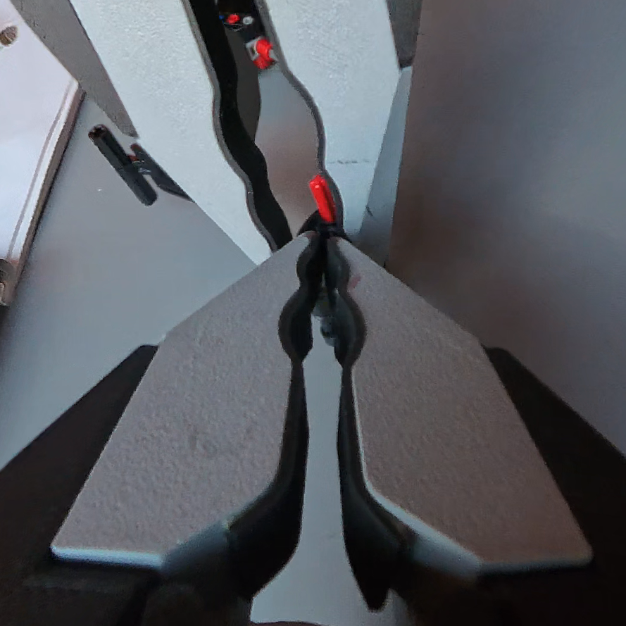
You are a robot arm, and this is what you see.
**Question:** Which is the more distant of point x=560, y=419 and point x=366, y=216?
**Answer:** point x=366, y=216

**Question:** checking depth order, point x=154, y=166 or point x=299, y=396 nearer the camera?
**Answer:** point x=299, y=396

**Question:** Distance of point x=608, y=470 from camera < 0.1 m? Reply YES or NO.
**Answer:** YES

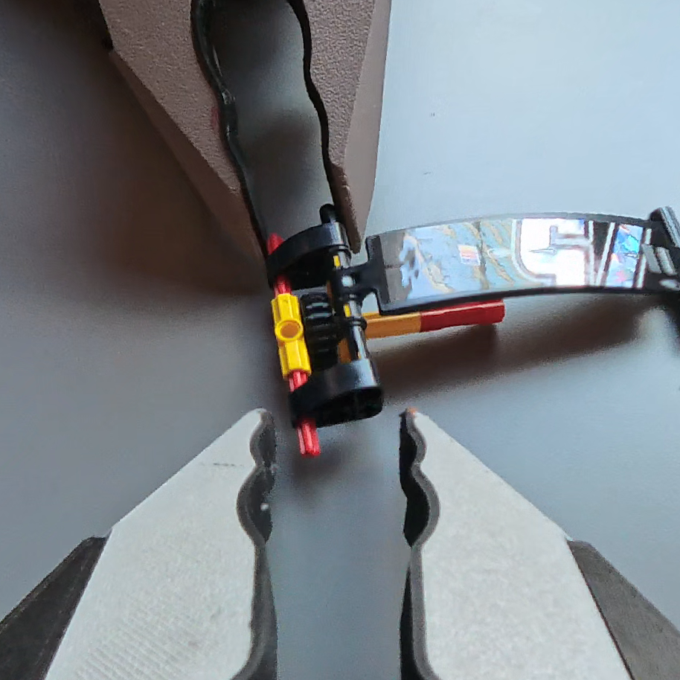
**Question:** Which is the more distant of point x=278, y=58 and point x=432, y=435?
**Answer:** point x=278, y=58

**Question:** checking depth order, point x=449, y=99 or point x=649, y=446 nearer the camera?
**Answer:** point x=649, y=446

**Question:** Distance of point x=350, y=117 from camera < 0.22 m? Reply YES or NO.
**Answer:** YES

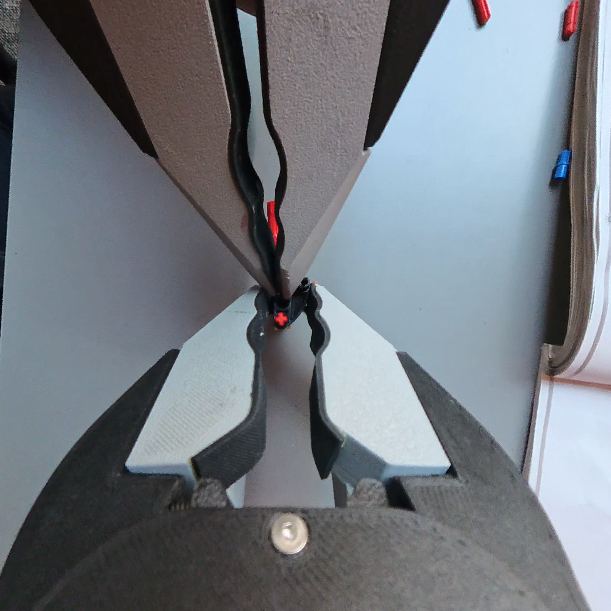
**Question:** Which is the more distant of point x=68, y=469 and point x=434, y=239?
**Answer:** point x=434, y=239

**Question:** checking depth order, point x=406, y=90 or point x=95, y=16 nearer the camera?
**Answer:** point x=95, y=16

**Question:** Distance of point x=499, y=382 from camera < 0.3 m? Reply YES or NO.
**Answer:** YES

